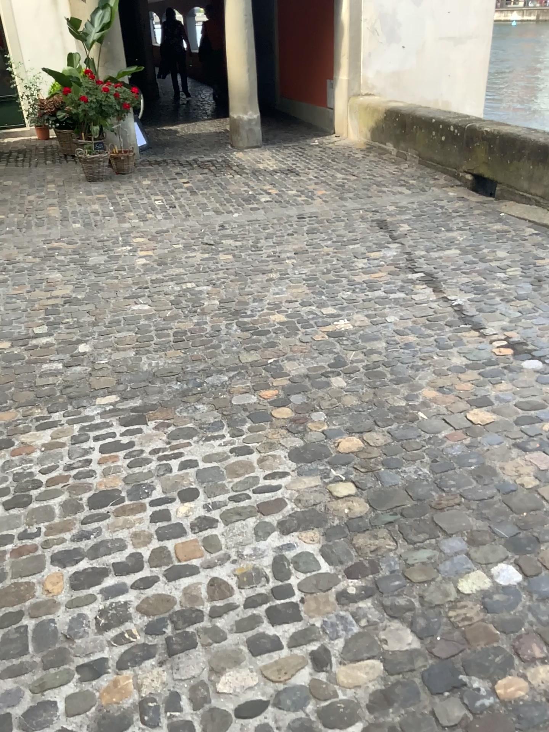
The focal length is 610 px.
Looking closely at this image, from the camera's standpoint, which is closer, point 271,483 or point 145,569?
point 145,569

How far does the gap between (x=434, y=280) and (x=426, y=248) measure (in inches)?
25.9

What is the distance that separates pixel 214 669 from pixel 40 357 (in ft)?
6.83

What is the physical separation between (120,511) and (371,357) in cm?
155

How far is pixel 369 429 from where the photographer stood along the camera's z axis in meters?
2.58

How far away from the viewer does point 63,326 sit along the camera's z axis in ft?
11.6

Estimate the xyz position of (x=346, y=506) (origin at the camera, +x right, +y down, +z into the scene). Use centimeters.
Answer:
(26, 53, 216)

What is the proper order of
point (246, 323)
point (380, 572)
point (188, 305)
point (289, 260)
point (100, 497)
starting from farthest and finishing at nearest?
point (289, 260) > point (188, 305) > point (246, 323) > point (100, 497) > point (380, 572)

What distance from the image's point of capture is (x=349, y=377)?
9.71 ft

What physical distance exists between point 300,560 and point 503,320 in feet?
7.28

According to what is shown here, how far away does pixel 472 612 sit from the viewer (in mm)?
1754

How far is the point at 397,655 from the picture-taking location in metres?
1.64

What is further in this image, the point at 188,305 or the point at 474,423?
the point at 188,305

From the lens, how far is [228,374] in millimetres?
2998

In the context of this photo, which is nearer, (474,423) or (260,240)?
(474,423)

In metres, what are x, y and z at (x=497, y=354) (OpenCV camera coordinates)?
(1.17, -0.02, 3.16)

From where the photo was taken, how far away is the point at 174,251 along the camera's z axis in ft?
15.3

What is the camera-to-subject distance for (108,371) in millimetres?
3041

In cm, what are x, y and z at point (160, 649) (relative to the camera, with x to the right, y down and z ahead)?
(-31, 80, 167)

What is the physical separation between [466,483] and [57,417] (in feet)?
5.70

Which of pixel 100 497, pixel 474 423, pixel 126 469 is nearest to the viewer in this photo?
pixel 100 497

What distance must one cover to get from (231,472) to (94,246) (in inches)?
121

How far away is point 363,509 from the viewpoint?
215 centimetres
